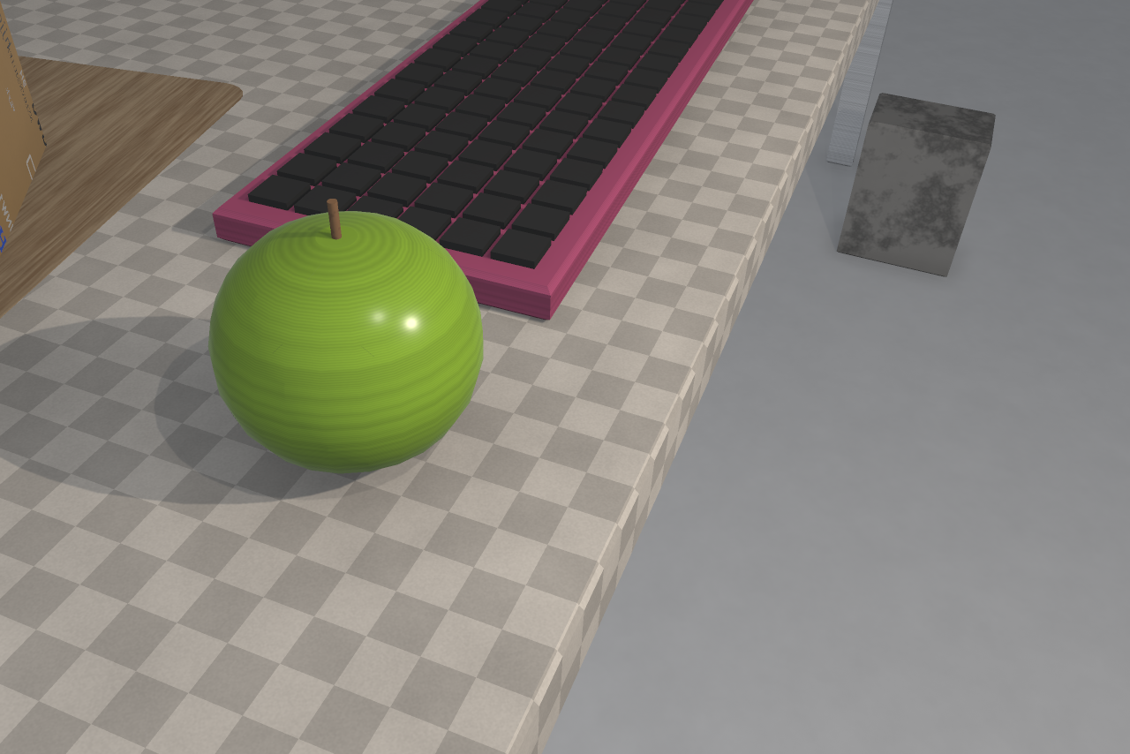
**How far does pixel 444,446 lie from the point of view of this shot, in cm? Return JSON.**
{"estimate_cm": 29}

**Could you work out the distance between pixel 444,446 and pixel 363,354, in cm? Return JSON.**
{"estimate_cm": 6}

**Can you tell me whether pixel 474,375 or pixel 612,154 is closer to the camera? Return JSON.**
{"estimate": "pixel 474,375"}

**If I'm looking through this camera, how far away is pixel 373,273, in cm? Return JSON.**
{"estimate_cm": 24}

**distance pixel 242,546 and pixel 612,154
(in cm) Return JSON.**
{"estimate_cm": 22}

